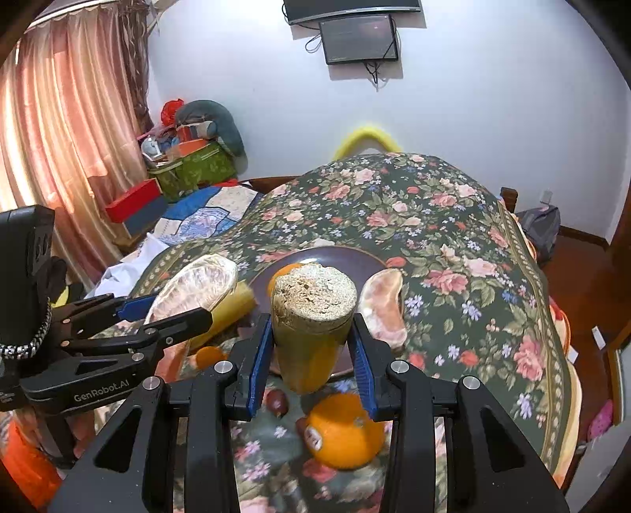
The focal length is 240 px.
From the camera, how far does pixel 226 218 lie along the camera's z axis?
927 mm

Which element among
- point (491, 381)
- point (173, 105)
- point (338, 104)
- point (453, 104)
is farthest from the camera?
point (173, 105)

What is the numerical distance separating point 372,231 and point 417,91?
1135 millimetres

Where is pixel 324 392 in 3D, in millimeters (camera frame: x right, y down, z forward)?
(16, 122, 206)

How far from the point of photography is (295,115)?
133.9 cm

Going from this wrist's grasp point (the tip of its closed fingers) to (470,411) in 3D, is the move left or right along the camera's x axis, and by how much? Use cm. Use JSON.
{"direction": "right", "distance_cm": 4.7}

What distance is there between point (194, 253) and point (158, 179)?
142.7cm

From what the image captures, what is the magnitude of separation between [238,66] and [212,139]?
1.848 feet

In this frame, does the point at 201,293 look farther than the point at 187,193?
No

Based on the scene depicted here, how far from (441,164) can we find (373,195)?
253 mm

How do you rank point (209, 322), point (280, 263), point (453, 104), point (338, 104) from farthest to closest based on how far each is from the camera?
point (338, 104) > point (453, 104) > point (280, 263) > point (209, 322)

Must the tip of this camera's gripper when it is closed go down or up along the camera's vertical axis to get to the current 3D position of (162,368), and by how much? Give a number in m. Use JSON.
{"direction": "down", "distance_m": 0.039}

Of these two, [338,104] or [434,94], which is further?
[338,104]

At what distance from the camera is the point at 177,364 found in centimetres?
14.3

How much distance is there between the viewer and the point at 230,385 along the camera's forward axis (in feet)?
0.235

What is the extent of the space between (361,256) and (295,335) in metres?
0.241

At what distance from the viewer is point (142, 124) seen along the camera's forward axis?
1.436 metres

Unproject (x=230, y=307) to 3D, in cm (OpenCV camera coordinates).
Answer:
(-8.5, 4.9, 25.3)

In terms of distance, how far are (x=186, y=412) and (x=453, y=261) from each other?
370 millimetres

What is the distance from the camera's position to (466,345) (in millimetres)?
212

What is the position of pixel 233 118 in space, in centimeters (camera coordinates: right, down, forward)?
(-53.1, -101.9, 147.1)

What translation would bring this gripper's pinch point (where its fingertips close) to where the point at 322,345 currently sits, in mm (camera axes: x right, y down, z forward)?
(5, 0, -27)

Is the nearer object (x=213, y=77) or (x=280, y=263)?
(x=280, y=263)

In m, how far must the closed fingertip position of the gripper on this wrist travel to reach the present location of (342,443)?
0.088

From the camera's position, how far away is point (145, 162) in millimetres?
1425

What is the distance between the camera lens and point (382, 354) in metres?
0.086

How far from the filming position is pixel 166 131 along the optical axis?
56.66 inches
